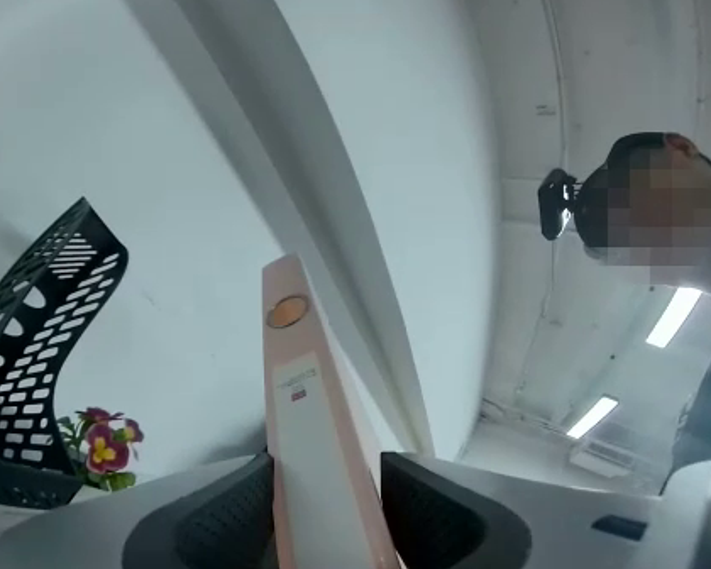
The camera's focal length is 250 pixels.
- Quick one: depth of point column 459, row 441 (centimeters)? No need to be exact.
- It's roughly 293 cm from the lens.
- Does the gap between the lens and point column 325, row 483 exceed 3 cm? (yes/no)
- yes
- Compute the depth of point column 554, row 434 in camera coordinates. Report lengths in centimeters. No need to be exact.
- 311 cm.
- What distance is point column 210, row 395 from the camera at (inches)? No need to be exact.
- Estimated at 19 in.
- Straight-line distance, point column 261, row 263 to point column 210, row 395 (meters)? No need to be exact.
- Somewhere around 0.33 m.
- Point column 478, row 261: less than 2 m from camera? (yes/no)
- yes
